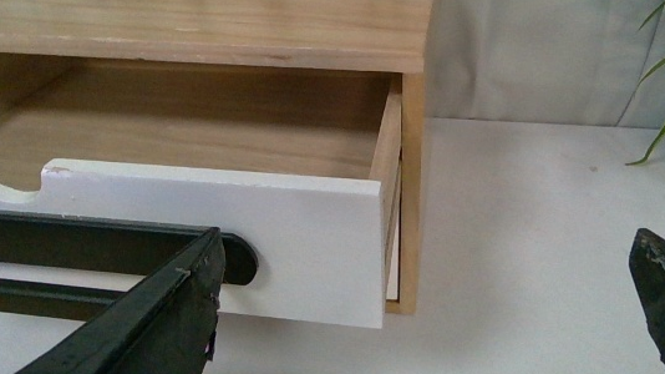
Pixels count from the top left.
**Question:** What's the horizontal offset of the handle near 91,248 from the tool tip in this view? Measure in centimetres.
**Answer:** Left by 12.4 centimetres.

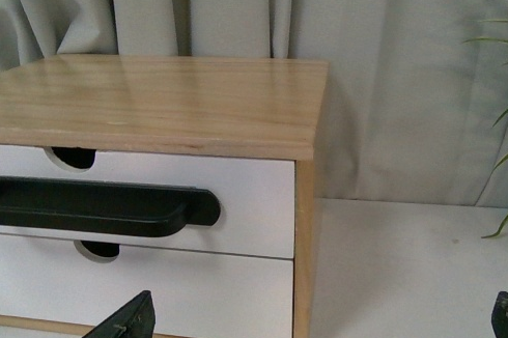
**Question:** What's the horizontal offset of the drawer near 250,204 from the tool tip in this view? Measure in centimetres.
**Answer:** Left by 3.0 centimetres.

